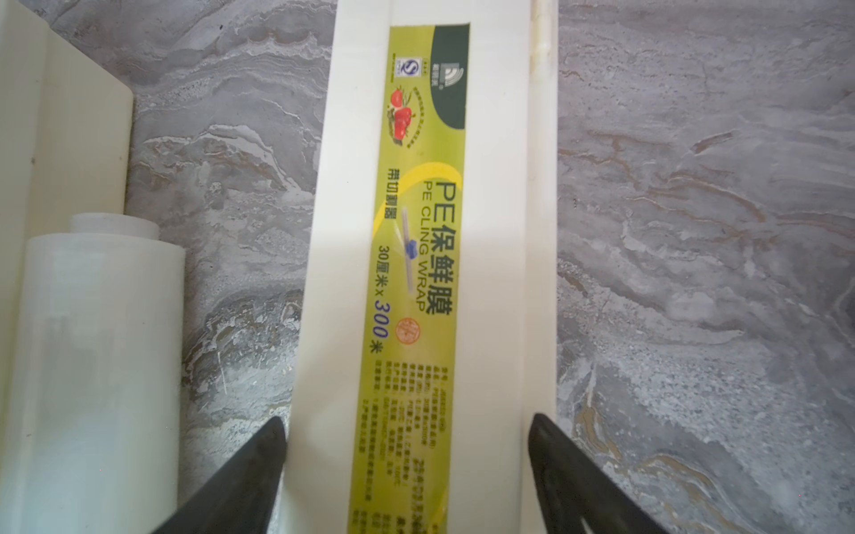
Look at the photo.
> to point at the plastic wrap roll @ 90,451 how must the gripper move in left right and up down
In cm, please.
15.1 centimetres to the left / 5.0 centimetres down
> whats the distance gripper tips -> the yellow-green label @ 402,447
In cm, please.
roughly 0.7 centimetres
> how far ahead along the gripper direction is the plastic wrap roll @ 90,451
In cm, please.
roughly 2.5 centimetres
